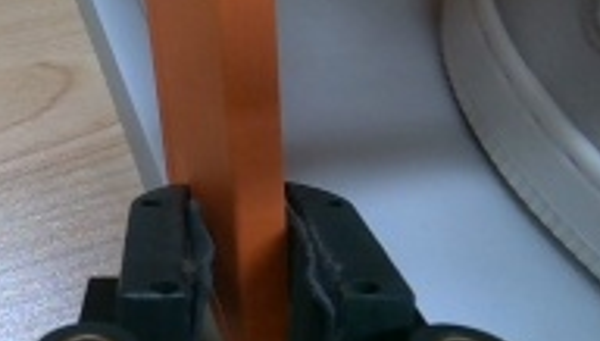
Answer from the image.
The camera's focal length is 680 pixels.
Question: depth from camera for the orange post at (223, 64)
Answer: 0.069 m

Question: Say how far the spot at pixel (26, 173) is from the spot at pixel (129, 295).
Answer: 0.067 m

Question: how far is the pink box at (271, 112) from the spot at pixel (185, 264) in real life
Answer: Not in frame

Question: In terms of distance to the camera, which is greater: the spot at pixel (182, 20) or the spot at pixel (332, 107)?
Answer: The spot at pixel (332, 107)

